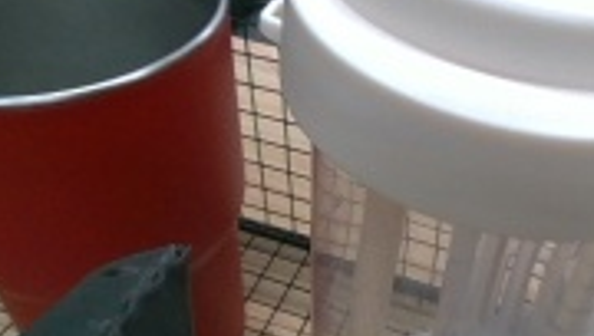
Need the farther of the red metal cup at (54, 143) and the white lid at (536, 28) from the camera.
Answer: the red metal cup
